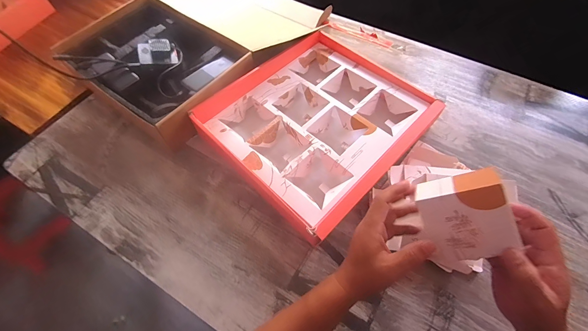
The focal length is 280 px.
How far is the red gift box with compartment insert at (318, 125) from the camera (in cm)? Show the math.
Edge pixels: (422, 89), (291, 226)
True size ≈ 38.5 cm
Size in pixels = √((422 - 291)² + (226 - 89)²) = 190 px
Distance = focal length · true size / size in pixels = 280 · 38.5 / 190 = 56.7 cm
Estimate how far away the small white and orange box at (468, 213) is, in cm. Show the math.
Edge pixels: (419, 238), (514, 217)
True size ≈ 11.5 cm
Size in pixels = √((514 - 419)² + (238 - 217)²) = 97 px
Distance = focal length · true size / size in pixels = 280 · 11.5 / 97 = 33.2 cm
